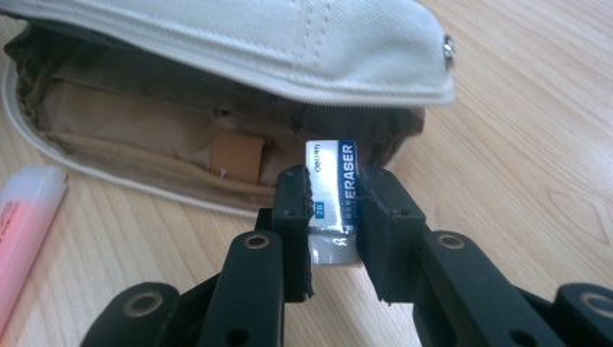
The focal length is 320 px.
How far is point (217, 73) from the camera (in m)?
0.107
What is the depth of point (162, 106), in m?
0.174
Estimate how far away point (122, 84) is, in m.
0.179
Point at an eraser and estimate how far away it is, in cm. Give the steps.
Pixel: (333, 195)
Edges: (331, 140), (333, 263)
Size in pixels = sqrt((333 - 331)**2 + (263 - 140)**2) = 123 px
True size ~ 3.5 cm
Depth = focal length * true size / size in pixels = 320 * 3.5 / 123 = 9.1 cm
